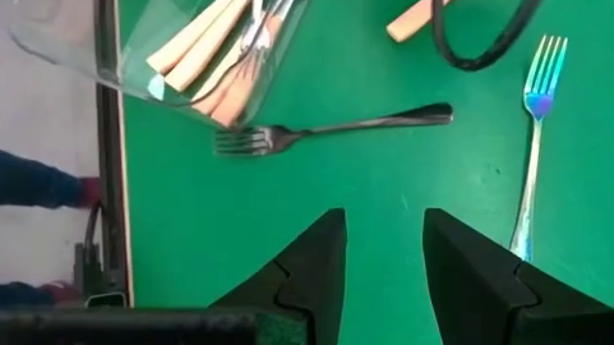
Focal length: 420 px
> What's the z-distance of the spot at (216,265) from the camera? Reply in plain English.
The distance from the camera to the spot at (216,265) is 36.8 centimeters.
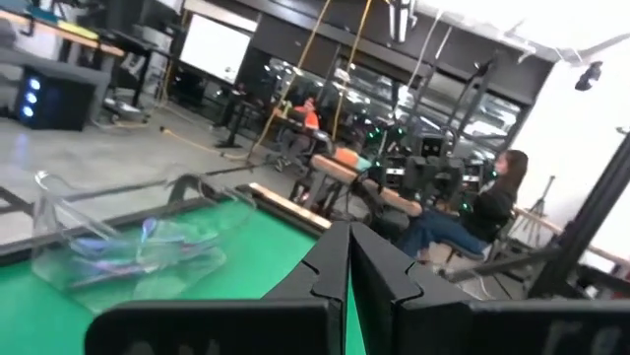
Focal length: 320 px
> What's the z-distance of the spot at (89,152) from the camera? Reply in plain English.
The distance from the camera to the spot at (89,152) is 261.4 centimeters.
